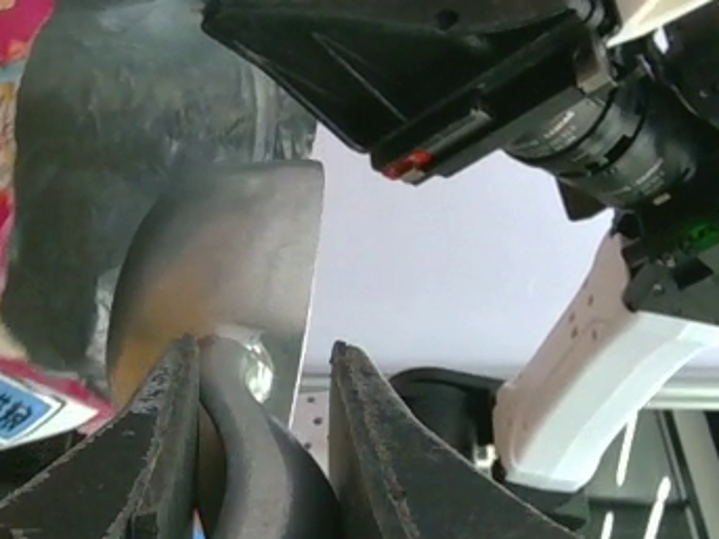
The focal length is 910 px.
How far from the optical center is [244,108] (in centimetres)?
35.2

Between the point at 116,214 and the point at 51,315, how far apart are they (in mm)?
49

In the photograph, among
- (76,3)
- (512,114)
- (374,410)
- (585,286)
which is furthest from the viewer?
(585,286)

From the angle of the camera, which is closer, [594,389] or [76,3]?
[76,3]

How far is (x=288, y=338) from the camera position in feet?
0.567

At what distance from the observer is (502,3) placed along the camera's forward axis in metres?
0.298

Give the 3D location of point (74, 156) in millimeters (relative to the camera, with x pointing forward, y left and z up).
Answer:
(363, 118, 47)

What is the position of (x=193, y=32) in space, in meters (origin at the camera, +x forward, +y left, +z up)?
(0.314, 0.059, 0.084)

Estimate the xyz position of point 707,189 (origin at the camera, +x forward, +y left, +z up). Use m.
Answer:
(0.395, -0.146, 0.034)

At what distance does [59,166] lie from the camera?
14.38 inches

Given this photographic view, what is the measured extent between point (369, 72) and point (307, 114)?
0.133ft

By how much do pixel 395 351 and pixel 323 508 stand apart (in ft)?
2.717

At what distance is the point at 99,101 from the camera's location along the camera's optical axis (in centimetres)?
35.0

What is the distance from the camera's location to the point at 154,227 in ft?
0.619

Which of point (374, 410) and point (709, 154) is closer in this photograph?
point (374, 410)

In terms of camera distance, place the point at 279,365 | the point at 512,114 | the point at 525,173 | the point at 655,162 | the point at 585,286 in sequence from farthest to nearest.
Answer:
1. the point at 525,173
2. the point at 585,286
3. the point at 655,162
4. the point at 512,114
5. the point at 279,365

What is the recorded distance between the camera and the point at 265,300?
174 millimetres

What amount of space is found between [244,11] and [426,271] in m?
0.589

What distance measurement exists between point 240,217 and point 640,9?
0.179 metres

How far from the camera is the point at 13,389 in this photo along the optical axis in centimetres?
20.5

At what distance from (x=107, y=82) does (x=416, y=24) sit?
12.3 centimetres

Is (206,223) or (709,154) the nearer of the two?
(206,223)

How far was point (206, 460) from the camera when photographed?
4.90 inches
